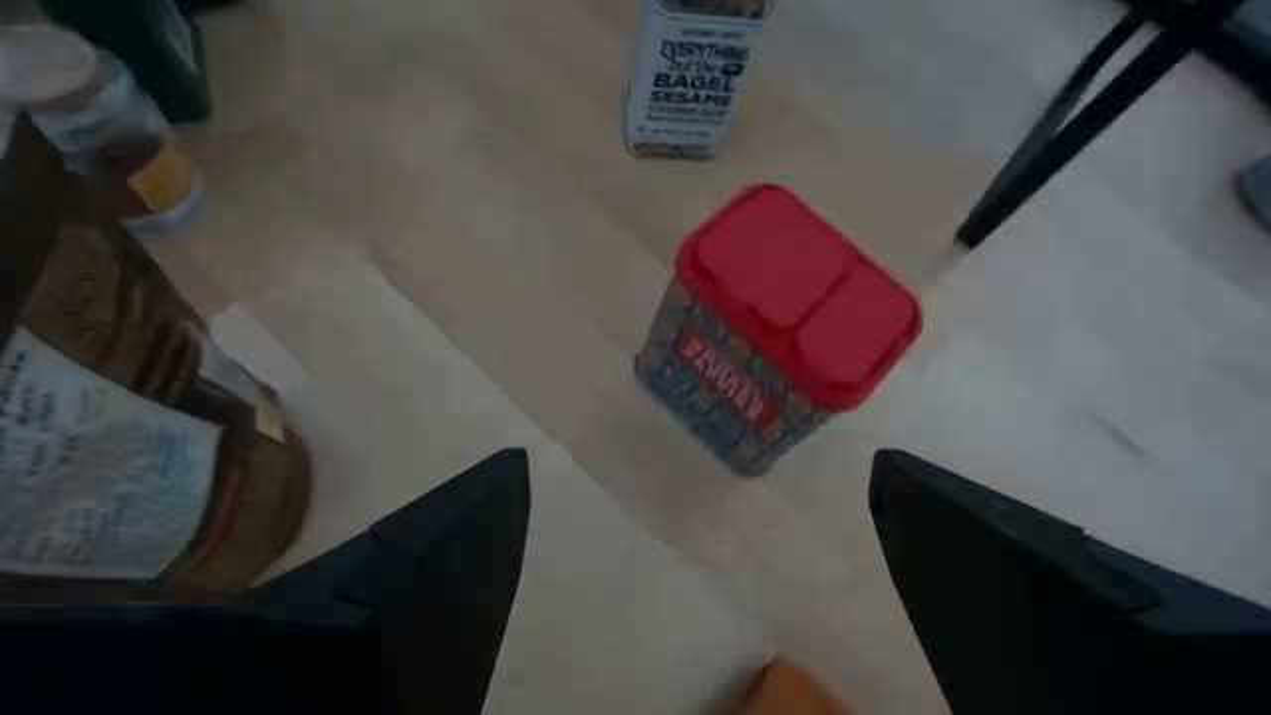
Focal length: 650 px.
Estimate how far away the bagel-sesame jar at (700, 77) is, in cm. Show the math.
Actual span ≈ 4.5 cm
Edge pixels: (634, 65), (741, 85)
Span in the image = √((741 − 634)² + (85 − 65)²) = 109 px
Distance = focal length × actual span / span in the image = 650 × 4.5 / 109 = 26.8 cm
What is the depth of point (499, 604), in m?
0.089
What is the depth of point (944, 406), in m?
0.271
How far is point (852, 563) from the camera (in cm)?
23.7
